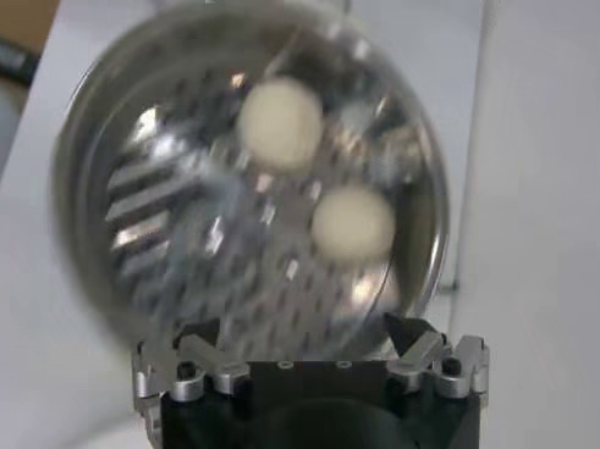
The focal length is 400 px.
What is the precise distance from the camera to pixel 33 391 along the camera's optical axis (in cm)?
40.7

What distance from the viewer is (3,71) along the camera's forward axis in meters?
1.06

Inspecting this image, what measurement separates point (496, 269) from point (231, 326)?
397mm

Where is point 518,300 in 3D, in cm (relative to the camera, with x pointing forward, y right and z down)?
(51.8, 27.9, 9.7)

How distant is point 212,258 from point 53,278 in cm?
21.7

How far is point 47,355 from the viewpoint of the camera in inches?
16.38

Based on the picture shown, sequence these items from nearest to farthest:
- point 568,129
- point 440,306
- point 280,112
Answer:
point 280,112, point 568,129, point 440,306

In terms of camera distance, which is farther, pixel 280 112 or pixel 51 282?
pixel 51 282

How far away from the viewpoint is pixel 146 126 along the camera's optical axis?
1.112ft

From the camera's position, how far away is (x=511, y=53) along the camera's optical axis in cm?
63.0

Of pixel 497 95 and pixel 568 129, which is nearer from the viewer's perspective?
pixel 568 129

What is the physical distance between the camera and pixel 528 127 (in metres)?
0.57

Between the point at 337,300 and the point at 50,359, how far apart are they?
12.38 inches

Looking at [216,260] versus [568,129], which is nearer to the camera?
[216,260]

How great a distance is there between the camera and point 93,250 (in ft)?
0.98

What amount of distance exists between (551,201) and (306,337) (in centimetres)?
36.8

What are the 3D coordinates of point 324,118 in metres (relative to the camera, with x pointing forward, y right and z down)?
(0.399, 0.024, -0.104)

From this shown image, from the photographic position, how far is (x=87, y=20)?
0.49 metres

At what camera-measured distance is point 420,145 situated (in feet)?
1.15

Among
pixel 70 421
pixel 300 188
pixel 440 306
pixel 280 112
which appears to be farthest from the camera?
pixel 440 306

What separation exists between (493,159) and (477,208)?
0.251ft

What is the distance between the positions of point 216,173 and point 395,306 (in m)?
0.19

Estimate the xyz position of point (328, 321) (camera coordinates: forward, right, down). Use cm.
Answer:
(36.6, 2.5, 8.8)
